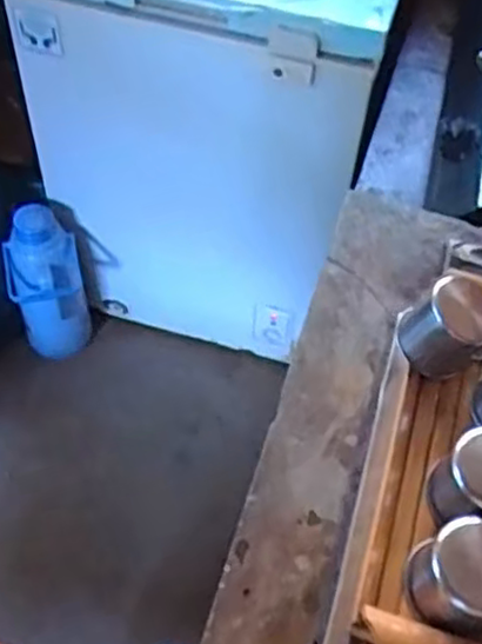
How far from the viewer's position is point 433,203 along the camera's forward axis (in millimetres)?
930

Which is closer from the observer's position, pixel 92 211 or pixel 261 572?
pixel 261 572

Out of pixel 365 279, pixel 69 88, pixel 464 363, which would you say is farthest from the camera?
pixel 69 88

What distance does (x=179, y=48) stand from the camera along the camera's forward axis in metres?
1.201

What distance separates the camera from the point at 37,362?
1682 mm

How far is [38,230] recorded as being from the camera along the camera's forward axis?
1482mm

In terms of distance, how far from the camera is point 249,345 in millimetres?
1672

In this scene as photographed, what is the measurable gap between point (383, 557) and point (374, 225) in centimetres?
34.5

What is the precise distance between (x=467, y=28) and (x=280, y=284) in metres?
0.591

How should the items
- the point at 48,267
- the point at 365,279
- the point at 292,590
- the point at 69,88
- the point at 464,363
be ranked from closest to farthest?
the point at 292,590 < the point at 464,363 < the point at 365,279 < the point at 69,88 < the point at 48,267

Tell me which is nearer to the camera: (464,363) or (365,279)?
(464,363)

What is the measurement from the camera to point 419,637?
54.2 cm

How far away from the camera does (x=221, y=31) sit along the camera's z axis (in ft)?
3.717

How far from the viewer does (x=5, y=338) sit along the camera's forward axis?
1.652 m

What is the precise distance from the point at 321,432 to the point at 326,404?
2.6 cm

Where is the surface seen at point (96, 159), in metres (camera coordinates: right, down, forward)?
(-0.273, -0.308, 1.499)

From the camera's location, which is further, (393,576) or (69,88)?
(69,88)

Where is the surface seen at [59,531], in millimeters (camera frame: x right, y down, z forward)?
(-351, 404, 1552)

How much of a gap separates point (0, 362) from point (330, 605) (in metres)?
1.255

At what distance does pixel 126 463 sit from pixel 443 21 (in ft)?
3.335

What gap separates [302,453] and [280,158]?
78.6 cm

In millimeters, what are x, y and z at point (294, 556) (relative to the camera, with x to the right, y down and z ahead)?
(41, 178, 609)

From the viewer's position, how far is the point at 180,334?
172.1 centimetres
